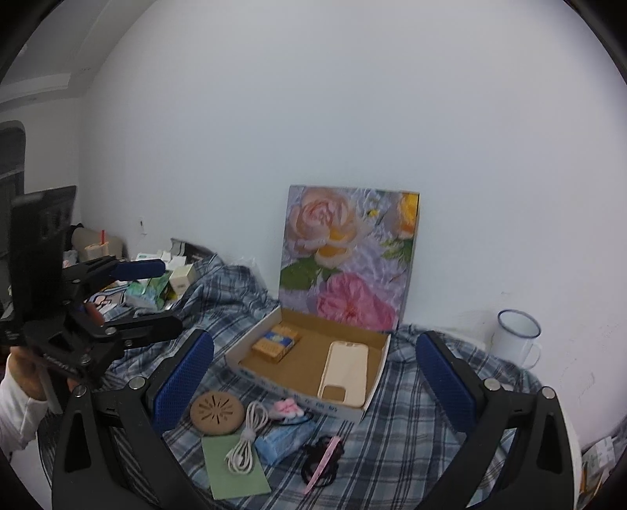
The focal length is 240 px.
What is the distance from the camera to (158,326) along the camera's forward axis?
4.99 inches

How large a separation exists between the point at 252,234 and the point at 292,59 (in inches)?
19.65

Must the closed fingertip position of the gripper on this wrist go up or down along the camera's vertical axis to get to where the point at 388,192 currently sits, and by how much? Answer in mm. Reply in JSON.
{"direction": "up", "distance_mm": 171}

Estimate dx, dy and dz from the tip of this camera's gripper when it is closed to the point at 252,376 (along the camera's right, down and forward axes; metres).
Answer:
(-0.094, 0.139, 0.203)

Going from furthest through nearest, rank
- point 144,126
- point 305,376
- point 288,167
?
point 144,126 → point 288,167 → point 305,376

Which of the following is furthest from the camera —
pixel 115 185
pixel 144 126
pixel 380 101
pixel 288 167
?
pixel 115 185

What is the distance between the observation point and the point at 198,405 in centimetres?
27.0

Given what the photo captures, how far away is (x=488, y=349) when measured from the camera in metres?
0.36

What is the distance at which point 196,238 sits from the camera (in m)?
0.76

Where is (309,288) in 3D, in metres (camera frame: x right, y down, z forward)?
(-0.008, 0.061, 0.544)

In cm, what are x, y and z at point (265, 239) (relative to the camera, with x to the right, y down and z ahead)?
(-12.8, -5.8, 63.1)

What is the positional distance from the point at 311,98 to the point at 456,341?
61.5cm

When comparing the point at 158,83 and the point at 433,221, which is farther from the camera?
the point at 158,83

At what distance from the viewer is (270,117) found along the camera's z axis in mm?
532

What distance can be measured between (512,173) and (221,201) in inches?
29.43

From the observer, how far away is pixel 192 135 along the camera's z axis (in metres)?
0.66

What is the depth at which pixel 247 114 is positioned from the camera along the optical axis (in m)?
0.56

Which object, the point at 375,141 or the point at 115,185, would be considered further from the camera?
the point at 115,185

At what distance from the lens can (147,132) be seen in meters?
0.78

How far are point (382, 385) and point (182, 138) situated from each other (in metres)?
0.93

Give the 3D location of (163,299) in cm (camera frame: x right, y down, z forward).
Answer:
(-37.9, 9.4, 52.3)

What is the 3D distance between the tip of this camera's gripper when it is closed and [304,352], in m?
0.32

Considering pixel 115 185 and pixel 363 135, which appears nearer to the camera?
pixel 363 135

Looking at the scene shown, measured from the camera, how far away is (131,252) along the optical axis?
3.480ft

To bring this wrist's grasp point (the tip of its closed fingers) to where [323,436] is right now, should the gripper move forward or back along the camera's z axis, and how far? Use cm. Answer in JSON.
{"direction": "forward", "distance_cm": 12.8}

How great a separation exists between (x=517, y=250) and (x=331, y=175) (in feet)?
1.46

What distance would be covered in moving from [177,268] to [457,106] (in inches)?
30.58
